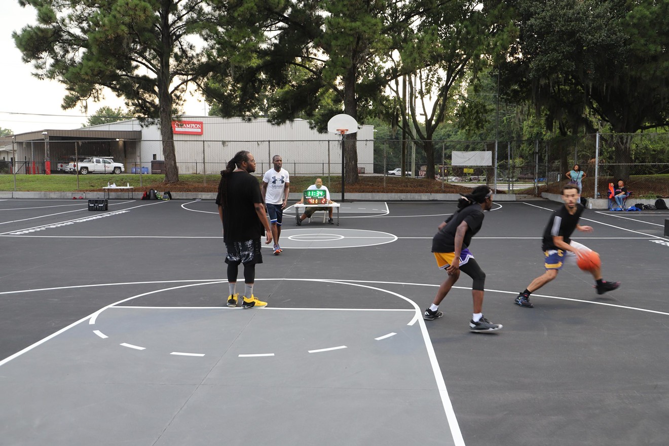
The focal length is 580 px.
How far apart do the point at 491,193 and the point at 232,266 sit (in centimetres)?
321

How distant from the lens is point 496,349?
18.4 feet

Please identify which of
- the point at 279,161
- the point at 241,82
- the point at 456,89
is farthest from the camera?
the point at 456,89

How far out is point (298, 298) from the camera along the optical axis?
7.75 m

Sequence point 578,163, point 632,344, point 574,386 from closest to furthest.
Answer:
point 574,386, point 632,344, point 578,163

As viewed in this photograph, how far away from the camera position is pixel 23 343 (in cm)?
574

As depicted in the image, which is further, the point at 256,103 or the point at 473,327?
the point at 256,103

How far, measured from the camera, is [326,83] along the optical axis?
30.3m

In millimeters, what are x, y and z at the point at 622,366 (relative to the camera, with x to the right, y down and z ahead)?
(2560, 1279, 5141)

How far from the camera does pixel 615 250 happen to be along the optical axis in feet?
39.3

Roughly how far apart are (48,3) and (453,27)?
20174 millimetres

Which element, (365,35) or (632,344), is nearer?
(632,344)

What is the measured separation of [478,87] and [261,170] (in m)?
15.9

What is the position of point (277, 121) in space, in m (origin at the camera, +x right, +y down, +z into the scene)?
(-3.15, -5.61, 31.89)

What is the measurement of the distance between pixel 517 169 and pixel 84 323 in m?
28.6

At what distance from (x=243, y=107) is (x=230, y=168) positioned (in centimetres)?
2551

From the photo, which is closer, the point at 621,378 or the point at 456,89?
the point at 621,378

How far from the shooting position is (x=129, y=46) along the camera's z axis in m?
28.0

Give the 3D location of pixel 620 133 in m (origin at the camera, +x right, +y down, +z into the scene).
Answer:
(12.75, -3.99, 25.73)

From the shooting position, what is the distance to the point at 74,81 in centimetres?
2761

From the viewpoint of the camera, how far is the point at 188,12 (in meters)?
30.3

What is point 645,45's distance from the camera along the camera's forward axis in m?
24.4

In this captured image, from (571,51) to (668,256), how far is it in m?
16.8
